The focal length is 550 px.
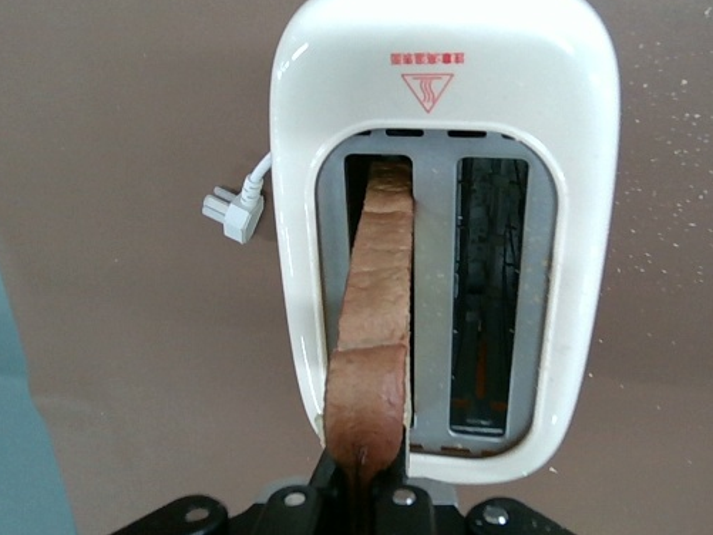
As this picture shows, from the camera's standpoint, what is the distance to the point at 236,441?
514mm

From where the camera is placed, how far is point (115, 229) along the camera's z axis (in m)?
0.434

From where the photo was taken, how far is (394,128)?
189 mm

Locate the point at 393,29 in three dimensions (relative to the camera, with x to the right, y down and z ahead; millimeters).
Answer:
(12, -77, 173)

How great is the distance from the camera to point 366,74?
0.181 m

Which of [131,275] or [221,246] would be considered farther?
[131,275]

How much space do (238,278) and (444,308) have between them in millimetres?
242

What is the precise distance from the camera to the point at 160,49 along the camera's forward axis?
361mm

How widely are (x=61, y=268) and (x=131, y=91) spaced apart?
0.556 ft

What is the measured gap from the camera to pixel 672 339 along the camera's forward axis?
1.230ft

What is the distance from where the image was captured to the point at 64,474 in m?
0.591

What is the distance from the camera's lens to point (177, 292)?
44.9cm

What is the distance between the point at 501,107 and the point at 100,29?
11.90 inches

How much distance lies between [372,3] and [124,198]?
0.996 ft

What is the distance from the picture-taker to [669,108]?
30.8cm

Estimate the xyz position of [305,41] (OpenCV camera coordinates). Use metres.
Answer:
(-0.017, -0.075, 0.183)

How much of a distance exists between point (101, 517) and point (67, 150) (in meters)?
0.408

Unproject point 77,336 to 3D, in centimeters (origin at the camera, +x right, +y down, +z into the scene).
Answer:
(-23.9, 5.9, 49.5)

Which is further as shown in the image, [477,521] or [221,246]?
[221,246]

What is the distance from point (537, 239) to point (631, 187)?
0.178 m

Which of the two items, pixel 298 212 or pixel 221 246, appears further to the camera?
pixel 221 246

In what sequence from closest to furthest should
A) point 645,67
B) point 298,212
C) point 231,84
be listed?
point 298,212 → point 645,67 → point 231,84

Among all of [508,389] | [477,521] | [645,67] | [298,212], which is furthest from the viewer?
[645,67]
